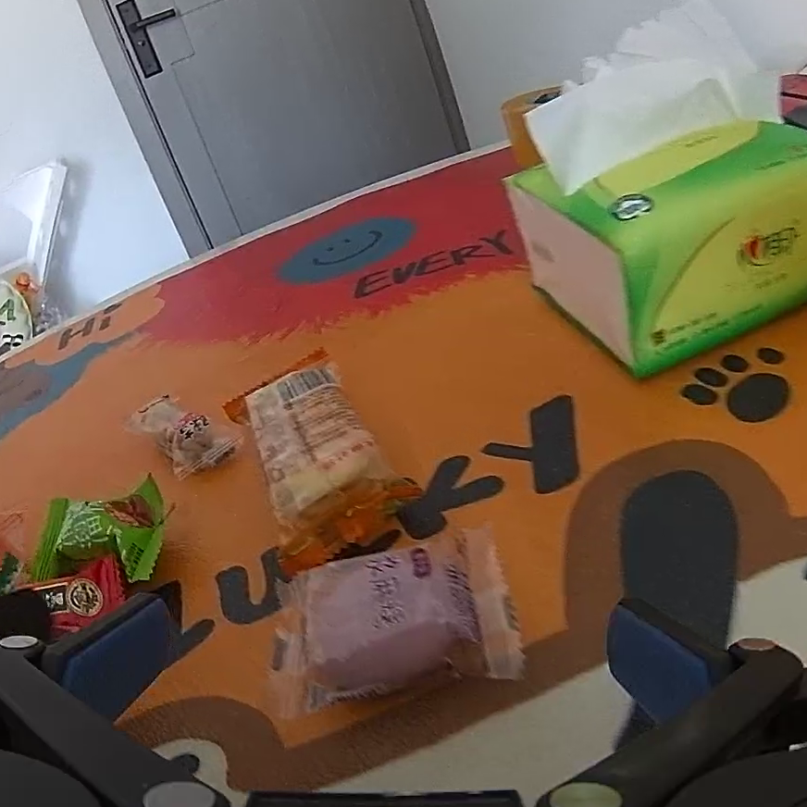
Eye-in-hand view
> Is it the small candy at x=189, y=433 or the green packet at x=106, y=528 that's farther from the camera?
the small candy
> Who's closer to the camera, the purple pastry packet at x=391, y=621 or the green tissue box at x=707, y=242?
the purple pastry packet
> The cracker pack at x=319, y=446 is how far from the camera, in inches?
9.2 in
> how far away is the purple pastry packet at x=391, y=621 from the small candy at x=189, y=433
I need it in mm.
151 mm
